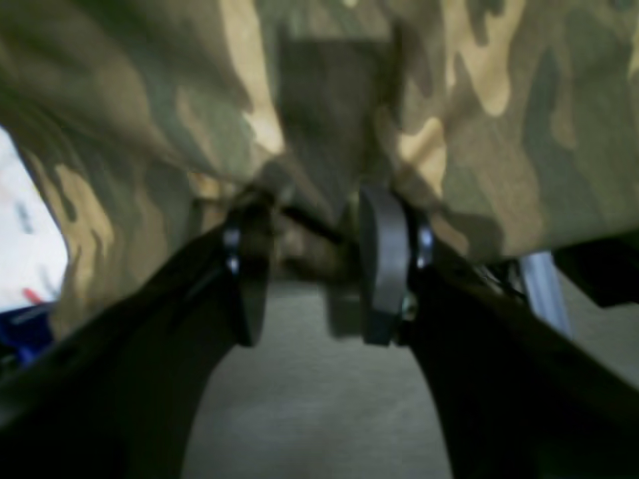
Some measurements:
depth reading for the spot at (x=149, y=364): 2.7 inches.
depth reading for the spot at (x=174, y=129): 4.6 inches.
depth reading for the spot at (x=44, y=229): 6.2 inches.
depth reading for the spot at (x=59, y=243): 6.2 inches.
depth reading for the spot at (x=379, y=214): 3.4 inches.
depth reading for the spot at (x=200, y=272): 3.3 inches.
